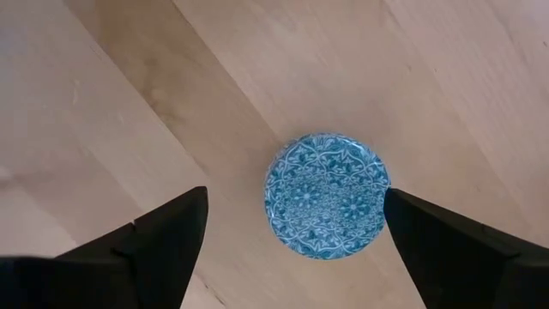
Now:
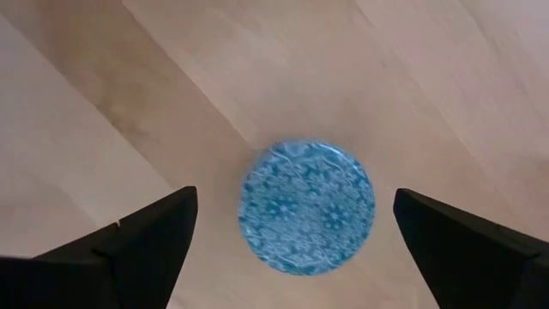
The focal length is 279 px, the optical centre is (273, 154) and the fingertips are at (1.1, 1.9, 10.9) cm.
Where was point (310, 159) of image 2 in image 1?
[334, 152]
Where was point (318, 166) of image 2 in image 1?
[342, 159]
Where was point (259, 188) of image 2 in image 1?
[286, 175]
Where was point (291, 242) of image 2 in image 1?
[311, 227]
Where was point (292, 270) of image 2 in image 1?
[310, 253]
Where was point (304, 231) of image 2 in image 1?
[323, 218]
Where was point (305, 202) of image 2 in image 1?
[327, 191]
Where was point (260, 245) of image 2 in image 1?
[282, 227]
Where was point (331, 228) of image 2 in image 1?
[349, 218]
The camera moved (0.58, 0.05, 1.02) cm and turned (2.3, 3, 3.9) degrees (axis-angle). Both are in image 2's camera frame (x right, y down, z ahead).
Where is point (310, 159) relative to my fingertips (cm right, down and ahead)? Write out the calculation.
In image 1: (334, 152)
Lens distortion: small
Without the rotation = (334, 152) rotated by (-2.3, -3, -3.9) degrees = (319, 160)
Shift in x = 319 − 310 = 9 px, too small to triangulate
Depth ≈ 11.8 cm
Right of the camera = (x − centre x) × depth / focal length = (310 − 273) × 11.8 / 279 = 1.6 cm
Down from the camera = (y − centre y) × depth / focal length = (159 − 154) × 11.8 / 279 = 0.2 cm
Offset = (right, down, depth) − fingertips = (1.6, 0.2, 11.8) − (1.1, 1.9, 10.9) = (0.5, -1.7, 0.9) cm
Would the fingertips close on that exact spot? maybe
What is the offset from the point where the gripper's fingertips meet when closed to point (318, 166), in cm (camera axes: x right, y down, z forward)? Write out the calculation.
In image 1: (342, 159)
Lens distortion: small
Without the rotation = (342, 159) rotated by (-2.3, -3, -3.9) degrees = (327, 166)
Shift in x = 327 − 318 = 9 px, too small to triangulate
Depth ≈ 11.9 cm
Right of the camera = (x − centre x) × depth / focal length = (318 − 273) × 11.9 / 279 = 1.9 cm
Down from the camera = (y − centre y) × depth / focal length = (166 − 154) × 11.9 / 279 = 0.5 cm
Offset = (right, down, depth) − fingertips = (1.9, 0.5, 11.9) − (1.1, 1.9, 10.9) = (0.8, -1.4, 1.0) cm
Would the fingertips close on that exact spot? maybe
